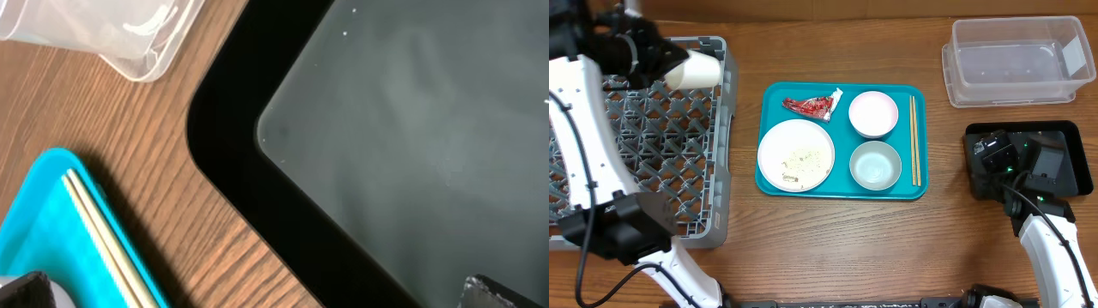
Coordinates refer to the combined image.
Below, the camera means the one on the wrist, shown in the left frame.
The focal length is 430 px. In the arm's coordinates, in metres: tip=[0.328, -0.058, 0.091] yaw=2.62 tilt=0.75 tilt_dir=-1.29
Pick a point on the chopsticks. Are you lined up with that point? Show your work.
Chopsticks: pixel (129, 274)
Going straight down, the gripper lands at: (389, 236)
Gap right in the picture: about -0.157 m
Gap up in the picture: about -0.037 m
Picture right, in the arm's axes = (cos(yaw), sin(yaw)) = (cos(2.62), sin(2.62)) = (-0.867, 0.498)
Picture up, in the arm's axes = (-sin(yaw), cos(yaw)) = (-0.498, -0.867)
Move = gap right * picture right + gap up * picture up = -0.157 * (-0.867, 0.498) + (-0.037) * (-0.498, -0.867) = (0.155, -0.046) m
Target = tip + move = (0.328, -0.058) + (0.155, -0.046) = (0.483, -0.104) m
Distance to move = sqrt(0.155^2 + (-0.046)^2) = 0.162 m
Lined up (within 0.02 m)? 0.162 >= 0.02, so no
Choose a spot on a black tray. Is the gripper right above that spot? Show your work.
Black tray: pixel (468, 104)
Going straight down, the gripper lands at: (389, 236)
Gap right in the picture: about 0.031 m
Gap up in the picture: about 0.054 m
Picture right, in the arm's axes = (cos(yaw), sin(yaw)) = (cos(2.62), sin(2.62)) = (-0.867, 0.498)
Picture up, in the arm's axes = (-sin(yaw), cos(yaw)) = (-0.498, -0.867)
Move = gap right * picture right + gap up * picture up = 0.031 * (-0.867, 0.498) + 0.054 * (-0.498, -0.867) = (-0.054, -0.031) m
Target = tip + move = (0.328, -0.058) + (-0.054, -0.031) = (0.274, -0.089) m
Distance to move = sqrt((-0.054)^2 + (-0.031)^2) = 0.062 m
Lined up (within 0.02 m)? 0.062 >= 0.02, so no
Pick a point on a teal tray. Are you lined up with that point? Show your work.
Teal tray: pixel (37, 222)
Going straight down, the gripper lands at: (389, 236)
Gap right in the picture: about -0.283 m
Gap up in the picture: about -0.016 m, ignoring height (the point only appears above the landing spot because of the viewpoint)
Picture right, in the arm's axes = (cos(yaw), sin(yaw)) = (cos(2.62), sin(2.62)) = (-0.867, 0.498)
Picture up, in the arm's axes = (-sin(yaw), cos(yaw)) = (-0.498, -0.867)
Move = gap right * picture right + gap up * picture up = -0.283 * (-0.867, 0.498) + (-0.016) * (-0.498, -0.867) = (0.253, -0.127) m
Target = tip + move = (0.328, -0.058) + (0.253, -0.127) = (0.581, -0.185) m
Distance to move = sqrt(0.253^2 + (-0.127)^2) = 0.283 m
Lined up (within 0.02 m)? 0.283 >= 0.02, so no
